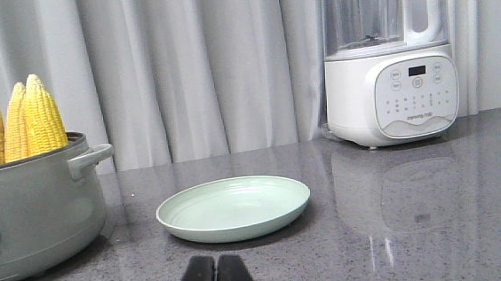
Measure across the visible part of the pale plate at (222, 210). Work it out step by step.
Physical size ≈ 18.9 cm
Edge pixels: (157, 219), (307, 200)
Size in pixels = √((307 - 157)² + (219 - 200)²) = 151 px
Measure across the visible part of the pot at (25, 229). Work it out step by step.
Physical size ≈ 12.3 cm
Edge pixels: (3, 165), (40, 272)
Size in pixels = √((40 - 3)² + (272 - 165)²) = 113 px
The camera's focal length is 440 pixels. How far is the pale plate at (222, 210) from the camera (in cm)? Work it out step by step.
Depth = focal length × physical size / size in pixels = 440 × 18.9 / 151 = 55.1 cm
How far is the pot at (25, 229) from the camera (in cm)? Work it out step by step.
Depth = focal length × physical size / size in pixels = 440 × 12.3 / 113 = 47.9 cm
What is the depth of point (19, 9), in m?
0.885
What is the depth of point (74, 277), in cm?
49.1
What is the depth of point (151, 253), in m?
0.518
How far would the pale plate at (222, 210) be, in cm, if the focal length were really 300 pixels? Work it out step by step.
Depth = focal length × physical size / size in pixels = 300 × 18.9 / 151 = 37.5 cm
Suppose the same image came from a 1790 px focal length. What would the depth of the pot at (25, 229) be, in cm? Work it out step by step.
Depth = focal length × physical size / size in pixels = 1790 × 12.3 / 113 = 194.8 cm
